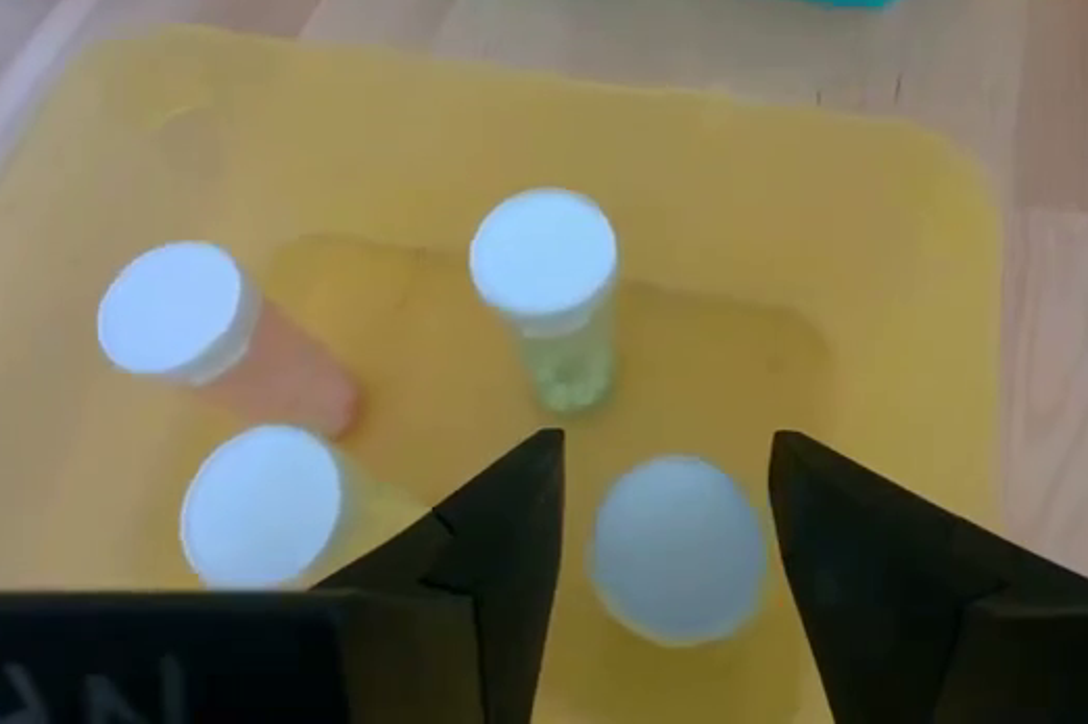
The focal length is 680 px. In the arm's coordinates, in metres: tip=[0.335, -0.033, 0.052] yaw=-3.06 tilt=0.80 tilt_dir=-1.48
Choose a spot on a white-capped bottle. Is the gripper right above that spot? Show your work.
White-capped bottle: pixel (675, 549)
Spot straight below the gripper: (667, 474)
Error right in the image ≈ 0.000 m
Error up in the image ≈ -0.013 m
Image right, in the arm's axes = (cos(yaw), sin(yaw)) = (cos(-3.06), sin(-3.06)) = (-0.997, -0.082)
Image up, in the arm's axes = (-sin(yaw), cos(yaw)) = (0.082, -0.997)
Move = error right · image right + error up · image up = 0.000 · (-0.997, -0.082) + (-0.013) · (0.082, -0.997) = (-0.001, 0.013) m
Target = tip + move = (0.335, -0.033) + (-0.001, 0.013) = (0.334, -0.020) m
Distance to move = √((-0.001)² + 0.013²) = 0.013 m
Lined up (within 0.02 m)? 0.013 < 0.02, so yes
